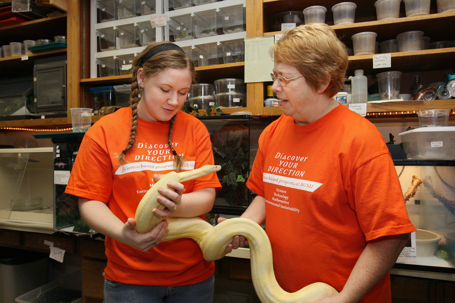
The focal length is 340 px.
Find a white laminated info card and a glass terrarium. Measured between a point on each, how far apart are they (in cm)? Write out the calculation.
White laminated info card: pixel (258, 59), depth ~ 172.4 cm
Glass terrarium: pixel (234, 157), depth ~ 156.2 cm
Difference in the image plane ~ 51.5 cm
Depth difference = 172.4 - 156.2 = 16.2 cm
Total distance = sqrt(difference in the image plane**2 + depth difference**2) = sqrt(51.5**2 + 16.2**2) = 54.0 cm
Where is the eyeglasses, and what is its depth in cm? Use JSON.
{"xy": [282, 79], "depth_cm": 92.5}
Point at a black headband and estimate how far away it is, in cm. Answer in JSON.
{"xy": [159, 50], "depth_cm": 101.3}
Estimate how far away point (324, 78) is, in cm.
89.1
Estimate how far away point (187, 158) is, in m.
1.030
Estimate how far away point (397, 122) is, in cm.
177.3
